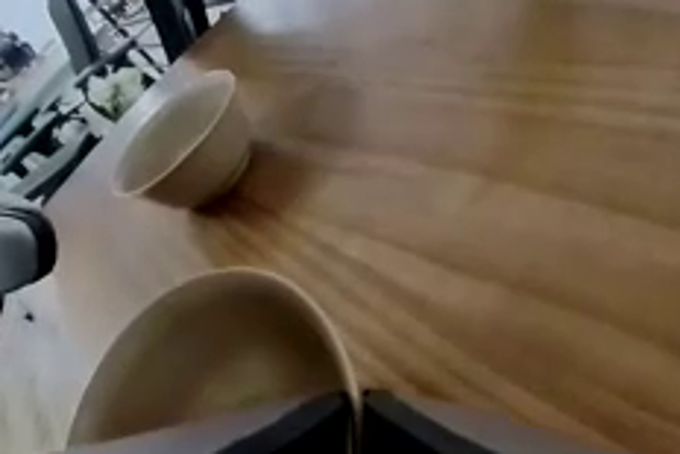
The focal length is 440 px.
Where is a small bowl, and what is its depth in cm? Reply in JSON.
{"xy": [189, 127], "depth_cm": 34.8}
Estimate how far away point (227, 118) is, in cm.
28.0
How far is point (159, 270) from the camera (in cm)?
29.5
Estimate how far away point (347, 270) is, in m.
0.208
